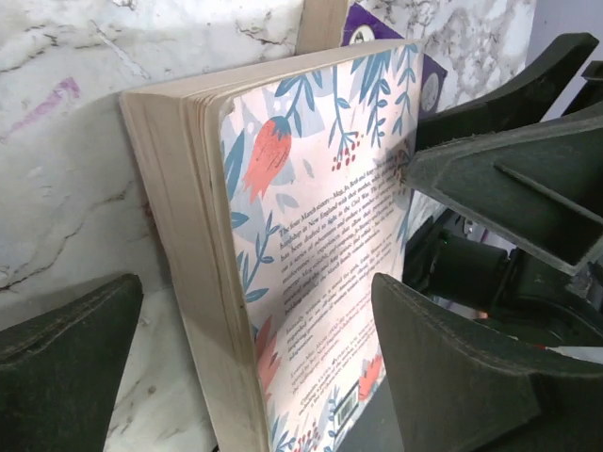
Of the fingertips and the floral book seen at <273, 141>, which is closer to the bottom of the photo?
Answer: The fingertips
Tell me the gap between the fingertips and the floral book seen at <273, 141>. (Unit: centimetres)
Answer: About 5.6 cm
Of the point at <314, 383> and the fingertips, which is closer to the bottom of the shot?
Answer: The point at <314, 383>
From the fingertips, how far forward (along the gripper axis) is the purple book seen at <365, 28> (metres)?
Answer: About 0.101 m
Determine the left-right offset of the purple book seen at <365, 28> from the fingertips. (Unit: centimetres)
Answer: 4.8 cm right
